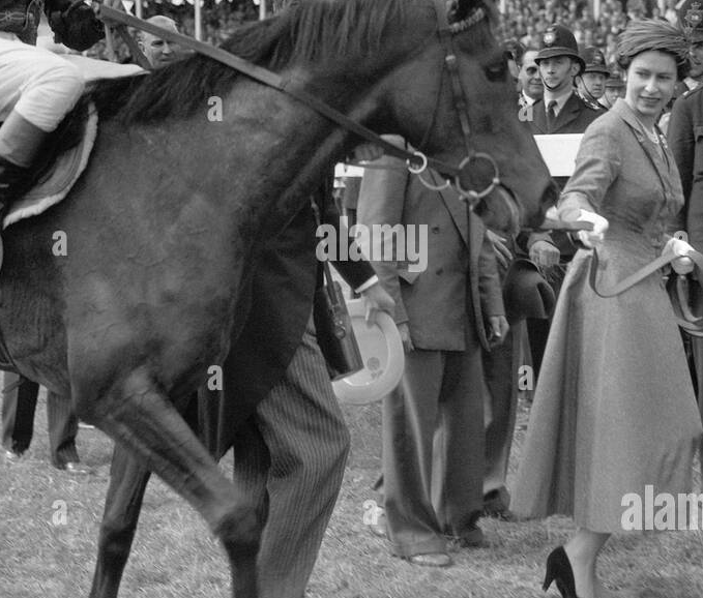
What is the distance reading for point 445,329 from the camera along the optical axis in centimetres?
571

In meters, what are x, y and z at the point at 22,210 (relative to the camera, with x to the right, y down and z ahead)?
(-0.93, -0.25, 3.69)

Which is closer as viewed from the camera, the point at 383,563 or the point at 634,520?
the point at 634,520

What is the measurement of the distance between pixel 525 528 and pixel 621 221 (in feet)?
6.70

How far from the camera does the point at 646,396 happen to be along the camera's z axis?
4.40 metres

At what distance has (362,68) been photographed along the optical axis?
3.68 meters

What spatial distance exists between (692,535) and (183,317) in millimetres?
3113

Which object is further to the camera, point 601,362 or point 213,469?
point 601,362

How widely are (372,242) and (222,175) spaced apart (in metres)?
2.00

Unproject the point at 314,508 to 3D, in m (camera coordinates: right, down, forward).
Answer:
(-0.12, 0.70, 4.35)

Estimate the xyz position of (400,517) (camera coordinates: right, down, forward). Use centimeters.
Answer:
(21, 94, 558)

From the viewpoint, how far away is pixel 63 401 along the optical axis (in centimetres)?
696

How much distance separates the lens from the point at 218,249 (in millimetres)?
3609

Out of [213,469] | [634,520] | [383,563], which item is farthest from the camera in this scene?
[383,563]

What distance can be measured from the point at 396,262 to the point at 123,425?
233 centimetres

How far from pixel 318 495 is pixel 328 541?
150 centimetres

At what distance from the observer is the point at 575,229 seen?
4.06 m

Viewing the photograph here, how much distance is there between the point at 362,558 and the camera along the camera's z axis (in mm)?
5548

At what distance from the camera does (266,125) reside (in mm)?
3668

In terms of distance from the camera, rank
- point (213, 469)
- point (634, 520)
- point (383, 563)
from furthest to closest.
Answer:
point (383, 563), point (634, 520), point (213, 469)

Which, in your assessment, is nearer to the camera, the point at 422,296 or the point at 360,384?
the point at 360,384

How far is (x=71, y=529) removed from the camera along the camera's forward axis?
5896 mm

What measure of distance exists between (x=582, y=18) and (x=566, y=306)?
828 inches
